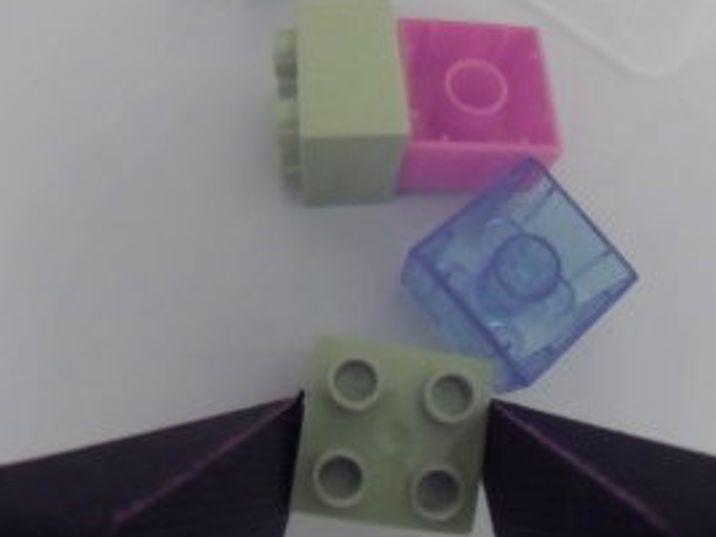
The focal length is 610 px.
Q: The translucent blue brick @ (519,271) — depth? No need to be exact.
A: 0.11 metres
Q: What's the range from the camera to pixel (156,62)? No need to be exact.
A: 0.14 metres
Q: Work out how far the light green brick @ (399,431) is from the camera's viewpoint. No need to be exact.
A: 0.12 metres
